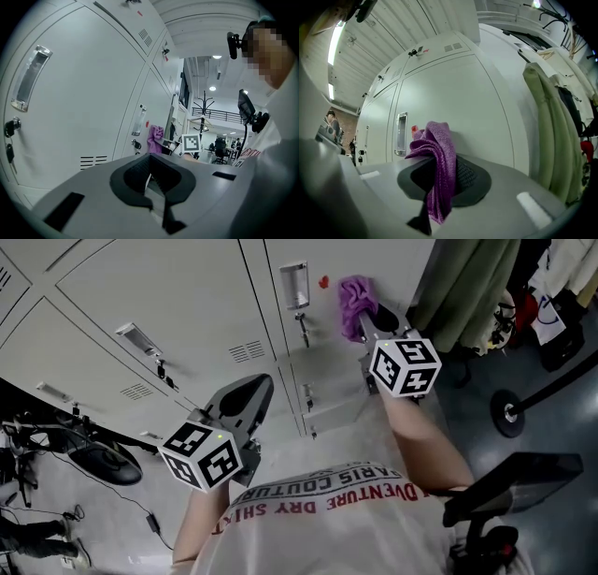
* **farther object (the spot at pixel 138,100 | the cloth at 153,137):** The cloth at 153,137
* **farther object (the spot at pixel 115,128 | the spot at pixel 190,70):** The spot at pixel 190,70
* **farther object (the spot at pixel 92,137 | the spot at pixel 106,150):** The spot at pixel 106,150
